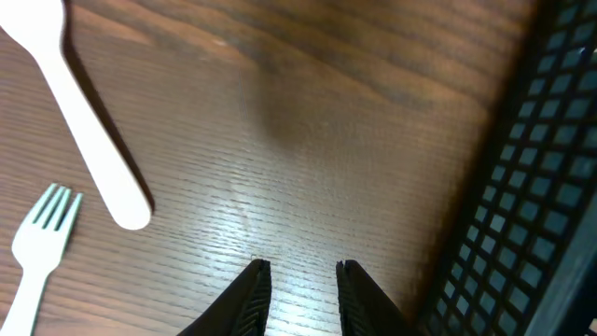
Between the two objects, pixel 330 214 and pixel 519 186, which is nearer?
pixel 519 186

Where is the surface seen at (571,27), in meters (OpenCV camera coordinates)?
(0.143, -0.074, 0.158)

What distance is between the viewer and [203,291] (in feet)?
0.648

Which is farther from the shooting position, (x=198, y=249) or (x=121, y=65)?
(x=198, y=249)

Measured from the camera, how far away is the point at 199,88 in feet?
0.568

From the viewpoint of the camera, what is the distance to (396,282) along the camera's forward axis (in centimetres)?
20.5

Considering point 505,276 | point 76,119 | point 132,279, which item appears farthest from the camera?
point 132,279

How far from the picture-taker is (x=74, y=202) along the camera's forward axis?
180mm

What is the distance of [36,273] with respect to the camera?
0.604ft

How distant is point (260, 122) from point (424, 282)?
153mm

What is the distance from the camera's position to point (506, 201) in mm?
162

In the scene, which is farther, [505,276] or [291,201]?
[291,201]

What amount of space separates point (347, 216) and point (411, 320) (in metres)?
0.091

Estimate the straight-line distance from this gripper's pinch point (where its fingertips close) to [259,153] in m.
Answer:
0.100

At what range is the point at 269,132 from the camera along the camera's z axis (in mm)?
181

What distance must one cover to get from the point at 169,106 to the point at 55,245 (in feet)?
0.355

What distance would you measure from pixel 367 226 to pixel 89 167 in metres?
0.172

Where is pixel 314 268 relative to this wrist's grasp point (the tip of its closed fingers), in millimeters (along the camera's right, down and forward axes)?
(10, 32, 104)

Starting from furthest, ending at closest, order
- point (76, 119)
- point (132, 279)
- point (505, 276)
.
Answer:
point (132, 279) → point (76, 119) → point (505, 276)

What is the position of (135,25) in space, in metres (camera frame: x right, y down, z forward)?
(-0.091, -0.079, 0.165)

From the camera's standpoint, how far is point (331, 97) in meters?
0.179

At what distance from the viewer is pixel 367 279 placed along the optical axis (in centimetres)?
7.8

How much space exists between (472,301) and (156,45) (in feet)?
0.734

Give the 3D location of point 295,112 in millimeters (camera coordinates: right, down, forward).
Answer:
(-3, -33, 179)

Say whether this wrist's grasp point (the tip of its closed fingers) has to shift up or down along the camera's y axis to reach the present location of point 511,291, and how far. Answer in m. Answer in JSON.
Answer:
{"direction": "down", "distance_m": 0.025}

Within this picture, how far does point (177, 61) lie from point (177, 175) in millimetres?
66

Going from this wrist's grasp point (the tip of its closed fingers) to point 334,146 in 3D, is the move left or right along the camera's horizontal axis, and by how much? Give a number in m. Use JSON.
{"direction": "right", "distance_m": 0.022}
